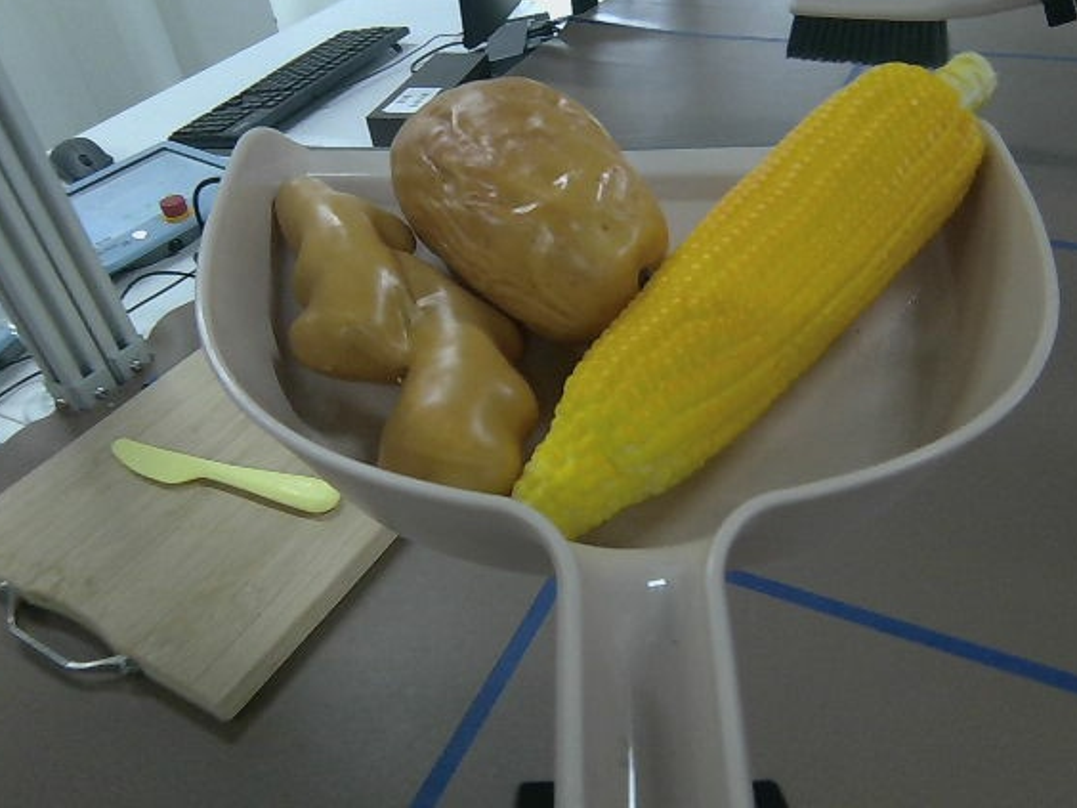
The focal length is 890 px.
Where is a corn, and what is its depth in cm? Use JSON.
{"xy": [806, 239], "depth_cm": 21.6}
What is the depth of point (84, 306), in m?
0.602
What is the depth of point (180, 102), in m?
1.345
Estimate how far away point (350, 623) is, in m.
0.464
